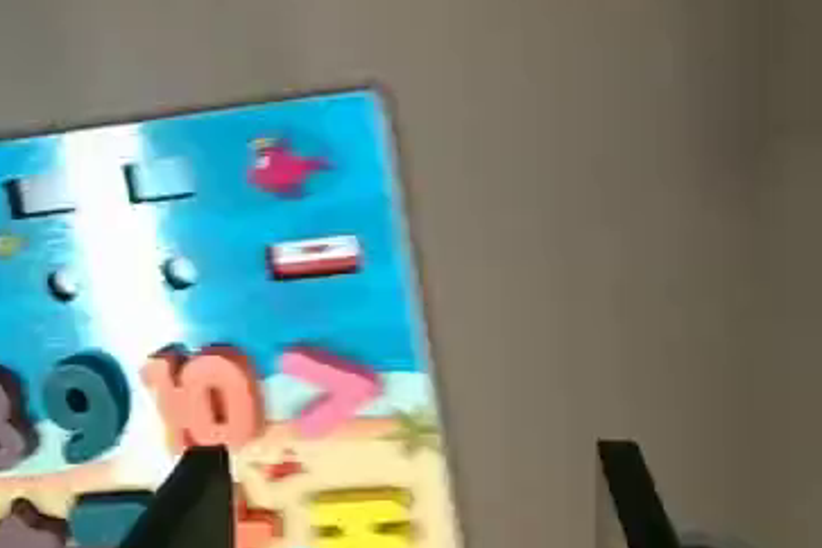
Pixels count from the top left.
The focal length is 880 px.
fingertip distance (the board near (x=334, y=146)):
14.7 centimeters.
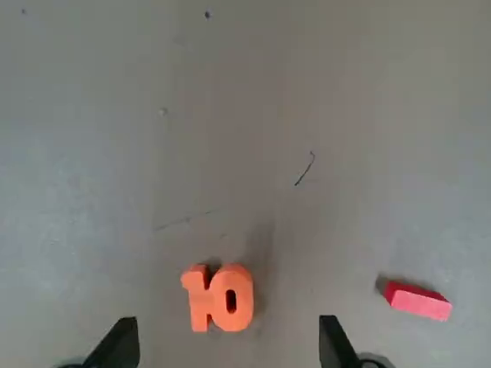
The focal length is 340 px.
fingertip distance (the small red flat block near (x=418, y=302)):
10.3 centimeters.
